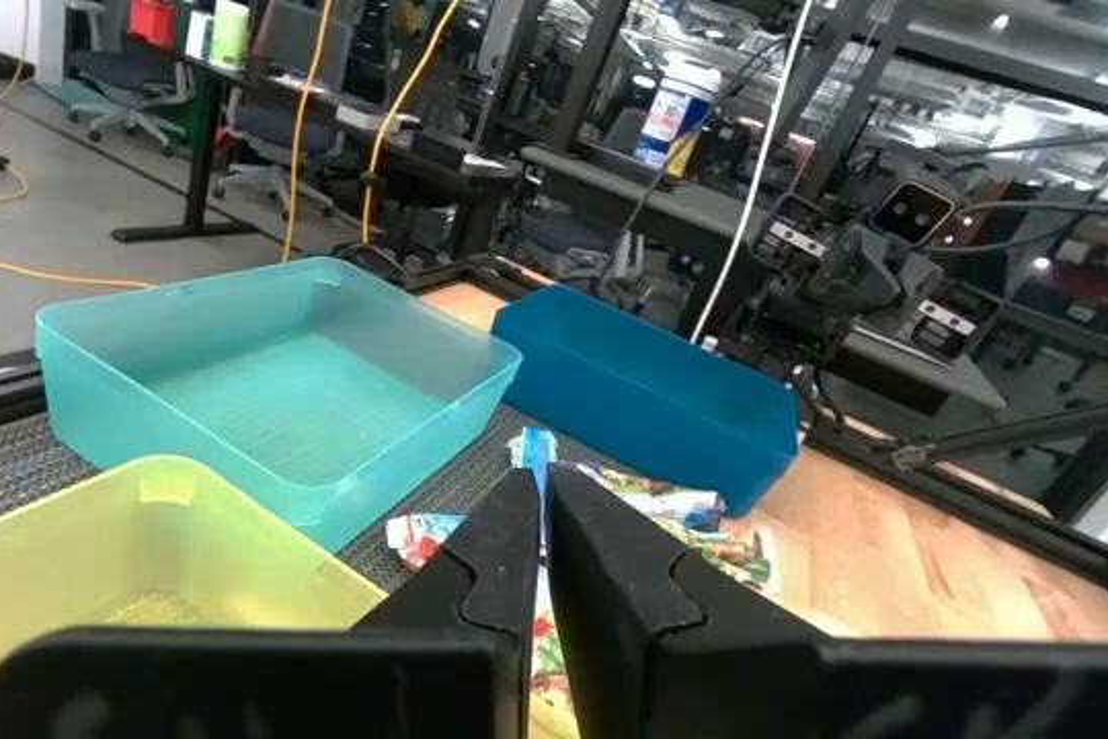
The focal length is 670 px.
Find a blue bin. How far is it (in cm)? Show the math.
Position in the image: (671, 409)
Edges: (494, 328), (788, 464)
Apparent size = √((788 - 494)² + (464 - 328)²) = 324 px
Real size ≈ 24.5 cm
Distance = focal length × real size / apparent size = 670 × 24.5 / 324 = 50.7 cm
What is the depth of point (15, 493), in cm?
30.8
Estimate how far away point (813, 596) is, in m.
0.457
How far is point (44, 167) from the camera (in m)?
2.716
